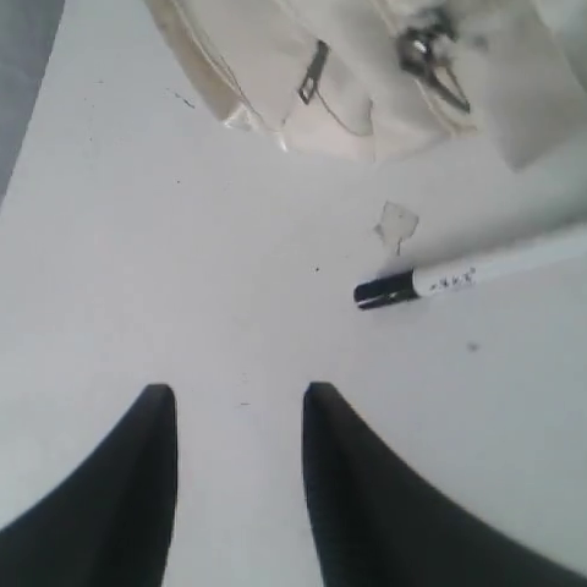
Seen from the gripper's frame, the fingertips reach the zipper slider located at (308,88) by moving 1 inch right, 2 inches up and 7 inches forward.
